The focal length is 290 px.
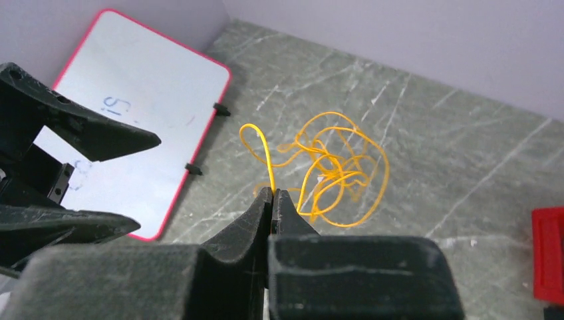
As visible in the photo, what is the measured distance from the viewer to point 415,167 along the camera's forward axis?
508mm

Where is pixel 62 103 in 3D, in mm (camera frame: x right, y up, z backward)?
(-185, 45, -235)

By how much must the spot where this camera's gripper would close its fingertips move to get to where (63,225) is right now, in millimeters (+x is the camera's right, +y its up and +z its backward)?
(-141, -25, -37)

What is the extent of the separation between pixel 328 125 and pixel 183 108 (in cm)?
31.7

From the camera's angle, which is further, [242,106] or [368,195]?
[242,106]

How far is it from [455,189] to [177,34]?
29.43 inches

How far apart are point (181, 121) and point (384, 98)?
0.432 metres

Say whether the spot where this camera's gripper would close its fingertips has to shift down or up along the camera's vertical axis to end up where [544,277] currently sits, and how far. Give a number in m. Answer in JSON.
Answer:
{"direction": "down", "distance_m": 0.133}

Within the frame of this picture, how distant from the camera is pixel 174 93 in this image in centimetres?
63.2

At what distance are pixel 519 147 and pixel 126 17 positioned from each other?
0.798m

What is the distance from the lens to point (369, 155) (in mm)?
542

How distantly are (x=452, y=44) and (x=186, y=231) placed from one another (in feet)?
1.975

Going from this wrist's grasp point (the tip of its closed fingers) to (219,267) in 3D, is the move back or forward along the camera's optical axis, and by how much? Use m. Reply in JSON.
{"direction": "back", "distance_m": 0.106}

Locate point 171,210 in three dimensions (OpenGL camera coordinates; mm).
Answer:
(-243, -108, -603)

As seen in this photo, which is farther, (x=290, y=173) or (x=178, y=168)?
(x=178, y=168)

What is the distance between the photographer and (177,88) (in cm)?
63.6

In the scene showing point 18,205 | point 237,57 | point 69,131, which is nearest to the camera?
point 18,205

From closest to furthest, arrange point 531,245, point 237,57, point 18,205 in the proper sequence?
1. point 18,205
2. point 531,245
3. point 237,57

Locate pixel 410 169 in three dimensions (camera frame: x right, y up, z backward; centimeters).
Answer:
(21.7, -1.8, -50.9)

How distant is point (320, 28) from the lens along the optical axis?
660 mm

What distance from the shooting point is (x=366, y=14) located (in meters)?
0.548

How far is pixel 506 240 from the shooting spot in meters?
0.423

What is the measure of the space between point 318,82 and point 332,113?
93 mm

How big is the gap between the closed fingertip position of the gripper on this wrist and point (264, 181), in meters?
0.437

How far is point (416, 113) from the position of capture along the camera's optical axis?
0.552 m

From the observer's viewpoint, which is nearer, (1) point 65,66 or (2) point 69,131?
(2) point 69,131

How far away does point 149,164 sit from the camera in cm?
60.0
